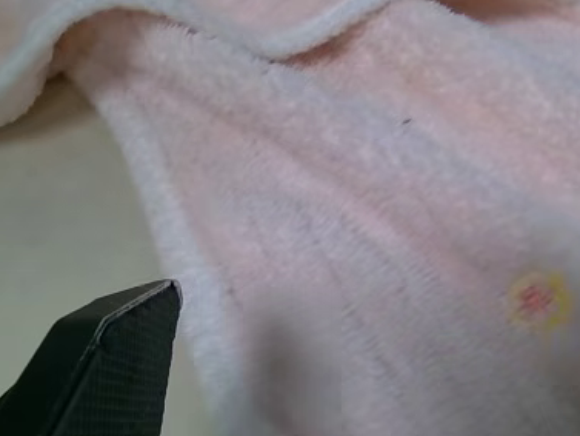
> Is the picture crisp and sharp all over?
No, the image is rather soft and grainy, with blurry areas.
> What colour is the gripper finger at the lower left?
The gripper finger is black.
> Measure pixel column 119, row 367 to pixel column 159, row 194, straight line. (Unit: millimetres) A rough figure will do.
95 millimeters.
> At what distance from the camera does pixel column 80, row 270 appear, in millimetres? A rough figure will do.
154 millimeters.
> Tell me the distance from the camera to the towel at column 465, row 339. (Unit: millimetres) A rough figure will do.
129 millimeters.
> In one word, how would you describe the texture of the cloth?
Fluffy
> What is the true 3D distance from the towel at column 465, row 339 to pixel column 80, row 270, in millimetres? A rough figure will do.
95 millimeters.
